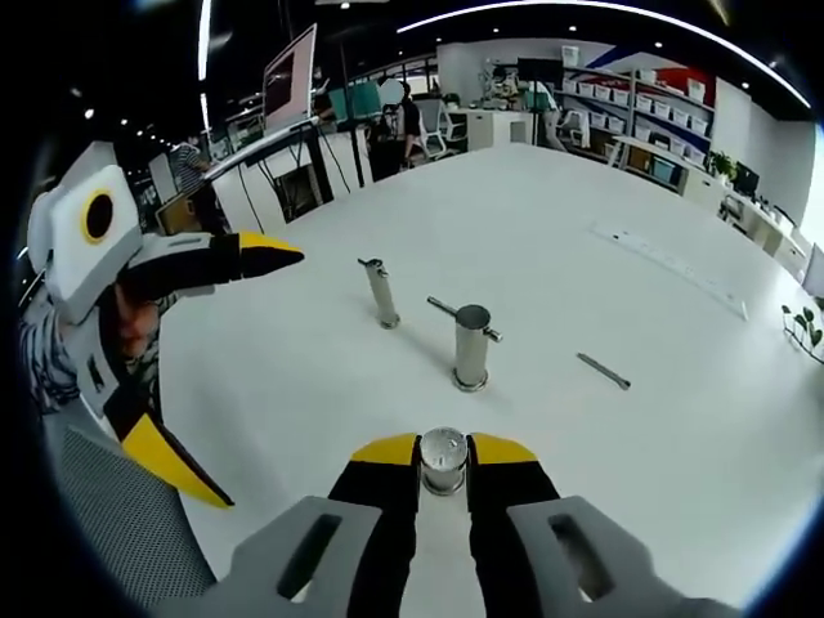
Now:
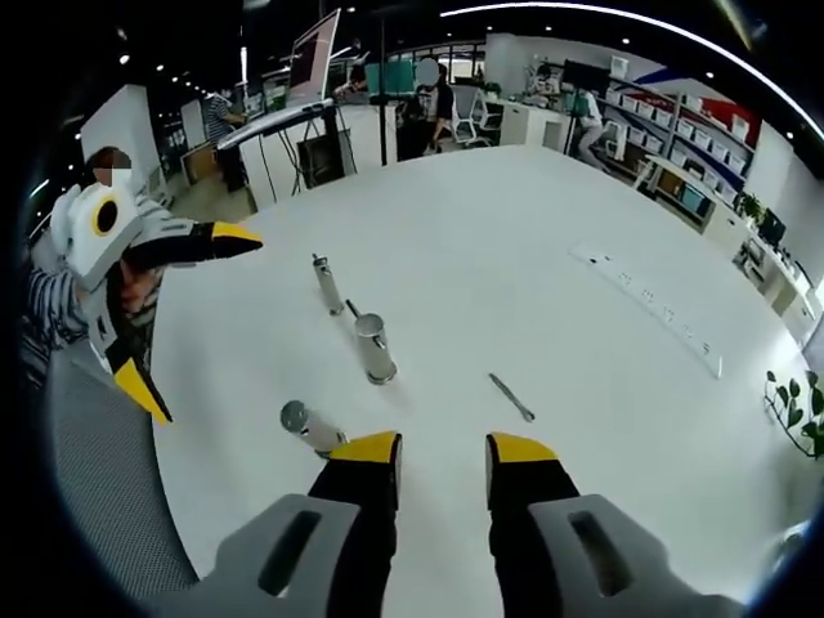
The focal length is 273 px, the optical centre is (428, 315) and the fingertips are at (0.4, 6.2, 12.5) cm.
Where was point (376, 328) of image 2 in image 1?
[483, 321]
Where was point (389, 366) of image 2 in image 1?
[482, 370]
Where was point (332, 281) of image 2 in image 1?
[387, 287]
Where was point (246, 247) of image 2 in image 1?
[282, 262]
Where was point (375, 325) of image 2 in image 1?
[481, 317]
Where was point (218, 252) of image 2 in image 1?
[246, 271]
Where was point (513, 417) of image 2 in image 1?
[609, 389]
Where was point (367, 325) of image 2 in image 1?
[470, 318]
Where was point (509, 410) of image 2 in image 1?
[603, 382]
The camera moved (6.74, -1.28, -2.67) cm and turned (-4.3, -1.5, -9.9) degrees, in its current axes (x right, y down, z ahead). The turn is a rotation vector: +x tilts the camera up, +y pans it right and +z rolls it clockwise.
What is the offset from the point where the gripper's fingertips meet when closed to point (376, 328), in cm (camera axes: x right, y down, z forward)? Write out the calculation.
Same point in image 1: (483, 321)
Lens distortion: small
Without the rotation = (483, 321) rotated by (4.3, 1.5, 9.9) degrees = (490, 311)
Shift in x = 490 - 376 = 114 px
Pixels from centre = 490 - 428 = 62 px
Depth = (focal length * move right - pixels from centre * move ahead) / shift = (273 * 6.74 - 62 * (-2.67)) / 114 = (1840.02 - (-165.54)) / 114 = 2005.56 / 114 = 17.6 cm
Right of the camera = (x - centre x) * depth / focal length = (376 - 428) * 17.6 / 273 = -3.4 cm
Down from the camera = (y - centre y) * depth / focal length = (328 - 315) * 17.6 / 273 = 0.8 cm
Offset = (right, down, depth) - fingertips = (-3.4, 0.8, 17.6) - (0.4, 6.2, 12.5) = (-3.8, -5.4, 5.1) cm
Would closing now pinch that exact spot? no
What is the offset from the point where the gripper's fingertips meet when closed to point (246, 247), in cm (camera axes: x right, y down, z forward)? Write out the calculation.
Same point in image 1: (282, 262)
Lens distortion: too large to triangulate
Depth: about 19.2 cm
Right of the camera: about -15.8 cm
Down from the camera: about -5.8 cm
Offset = (right, down, depth) - fingertips = (-15.8, -5.8, 19.2) - (0.4, 6.2, 12.5) = (-16.2, -12.0, 6.7) cm
Would closing now pinch that exact spot? no
